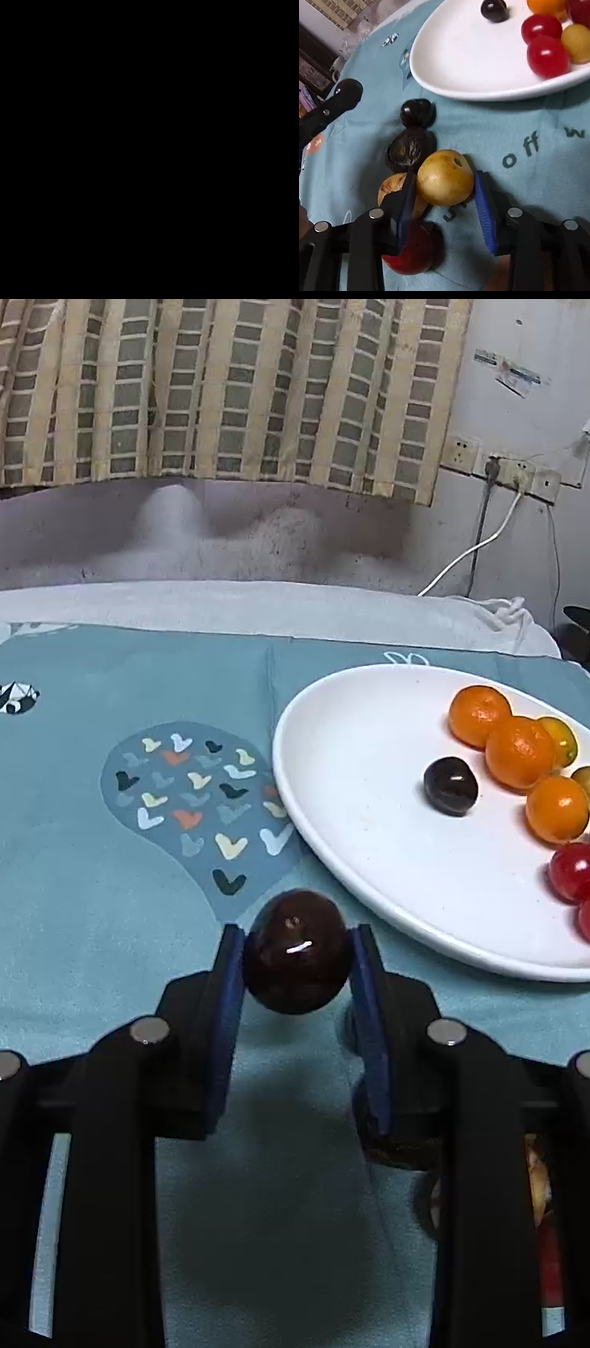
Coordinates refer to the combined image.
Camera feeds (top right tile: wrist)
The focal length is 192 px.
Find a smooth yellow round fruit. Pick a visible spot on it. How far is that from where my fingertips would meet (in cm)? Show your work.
Where the fingertips would meet: at (448, 181), depth: about 12.9 cm
Smooth yellow round fruit: at (445, 177), depth: about 10.8 cm
Ahead = object depth - fingertip depth = 10.8 - 12.9 = -2.1 cm
Right of the fingertips: about -0.2 cm
Down from the fingertips: about -0.8 cm
Straight-line distance = sqrt(ahead^2 + right^2 + down^2) = sqrt((-2.1)^2 + (-0.2)^2 + (-0.8)^2) = 2.3 cm
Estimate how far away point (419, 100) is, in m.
0.173
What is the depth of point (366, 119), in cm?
27.8
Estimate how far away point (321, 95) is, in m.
1.668
